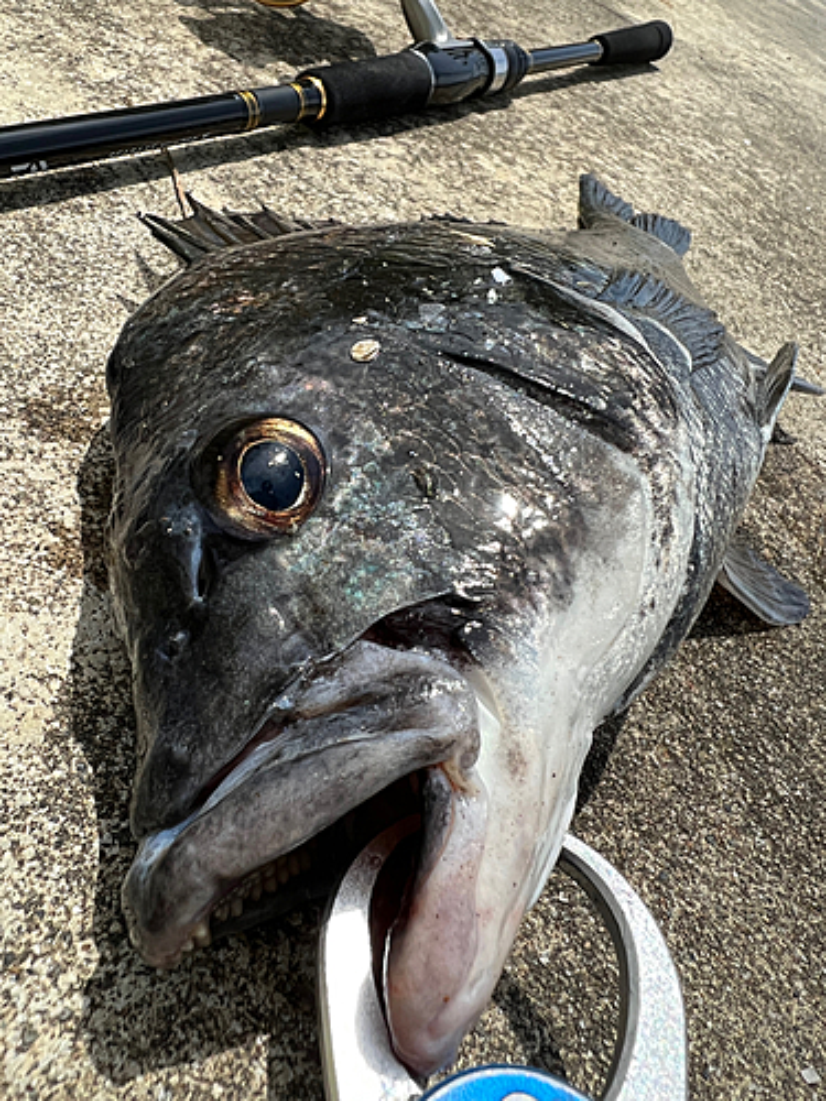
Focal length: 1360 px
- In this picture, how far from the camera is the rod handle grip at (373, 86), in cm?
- ~77.5 centimeters.
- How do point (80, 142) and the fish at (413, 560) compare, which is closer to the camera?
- The fish at (413, 560).
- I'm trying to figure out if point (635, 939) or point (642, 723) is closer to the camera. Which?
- Point (635, 939).
